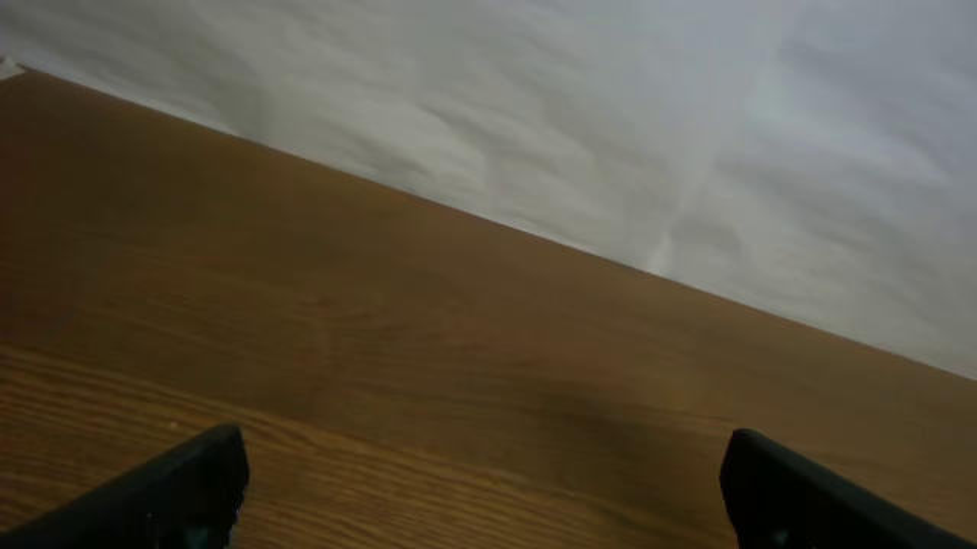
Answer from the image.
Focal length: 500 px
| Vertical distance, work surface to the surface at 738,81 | 25.8 cm |
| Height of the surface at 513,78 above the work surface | 17.8 cm |
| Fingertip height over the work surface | 17.4 cm |
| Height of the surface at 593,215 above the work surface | 5.2 cm |
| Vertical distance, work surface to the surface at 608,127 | 16.3 cm |
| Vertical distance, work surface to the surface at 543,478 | 0.0 cm |
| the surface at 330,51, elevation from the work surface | 13.8 cm |
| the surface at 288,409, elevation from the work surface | 0.0 cm |
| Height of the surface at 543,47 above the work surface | 22.0 cm |
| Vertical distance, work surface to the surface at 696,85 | 23.9 cm |
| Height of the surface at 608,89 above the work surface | 20.2 cm |
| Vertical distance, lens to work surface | 24.9 cm |
